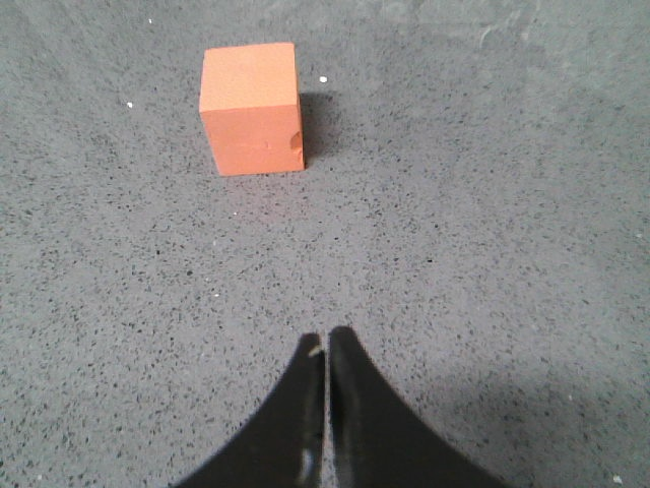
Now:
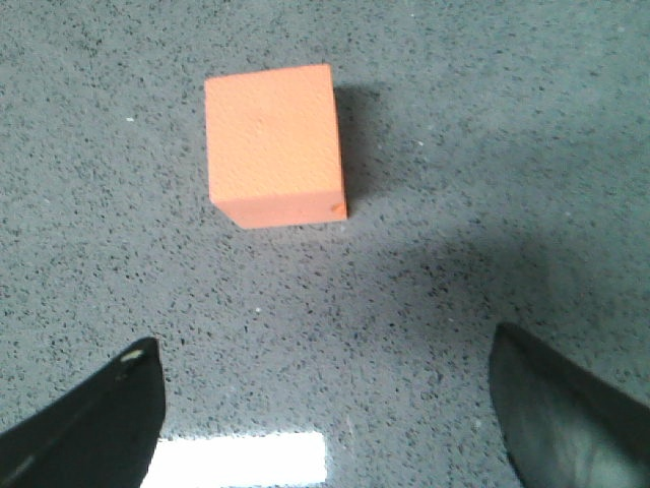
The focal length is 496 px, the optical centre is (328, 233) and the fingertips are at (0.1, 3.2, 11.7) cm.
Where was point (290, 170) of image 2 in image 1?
[258, 95]
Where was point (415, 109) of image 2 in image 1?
[359, 106]
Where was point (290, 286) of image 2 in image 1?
[255, 213]
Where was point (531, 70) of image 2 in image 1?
[442, 85]
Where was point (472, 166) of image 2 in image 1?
[400, 138]
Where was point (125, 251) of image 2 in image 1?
[120, 191]
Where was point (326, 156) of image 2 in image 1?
[286, 86]
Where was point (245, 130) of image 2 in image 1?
[230, 74]
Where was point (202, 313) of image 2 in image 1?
[178, 232]
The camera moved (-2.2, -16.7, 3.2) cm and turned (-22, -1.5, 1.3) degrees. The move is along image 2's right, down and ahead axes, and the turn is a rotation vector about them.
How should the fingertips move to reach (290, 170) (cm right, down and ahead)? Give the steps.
In image 1: (258, 95)
Lens distortion: small
Corrected for the turn = (258, 95) rotated by (22, 1.5, -1.3) degrees = (252, -145)
Parallax in y = -145 - 170 = -315 px
Pixels from centre = -145 - 233 = -378 px
Depth = (focal length · move down - pixels from centre · move ahead) / parallax = (496 · (-16.7) - (-378) · 3.2) / (-315) = (-8283.2 - (-1209.6)) / (-315) = -7073.6 / (-315) = 22.5 cm
Right of the camera = (x - centre x) · depth / focal length = (290 - 328) · 22.5 / 496 = -1.7 cm
Down from the camera = (y - centre y) · depth / focal length = (170 - 233) · 22.5 / 496 = -2.9 cm
From the fingertips = (right, down, depth) - fingertips = (-1.7, -2.9, 22.5) - (0.1, 3.2, 11.7) = (-1.8, -6.1, 10.8) cm
Would closing now pinch that exact spot? no
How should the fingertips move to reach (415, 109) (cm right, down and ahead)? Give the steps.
In image 1: (359, 106)
Lens distortion: small
Corrected for the turn = (359, 106) rotated by (22, 1.5, -1.3) degrees = (374, -134)
Parallax in y = -134 - 109 = -243 px
Pixels from centre = -134 - 233 = -367 px
Depth = (focal length · move down - pixels from centre · move ahead) / parallax = (496 · (-16.7) - (-367) · 3.2) / (-243) = (-8283.2 - (-1174.4)) / (-243) = -7108.8 / (-243) = 29.3 cm
Right of the camera = (x - centre x) · depth / focal length = (415 - 328) · 29.3 / 496 = 5.1 cm
Down from the camera = (y - centre y) · depth / focal length = (109 - 233) · 29.3 / 496 = -7.3 cm
From the fingertips = (right, down, depth) - fingertips = (5.1, -7.3, 29.3) - (0.1, 3.2, 11.7) = (5.0, -10.5, 17.6) cm
Would closing now pinch that exact spot? no
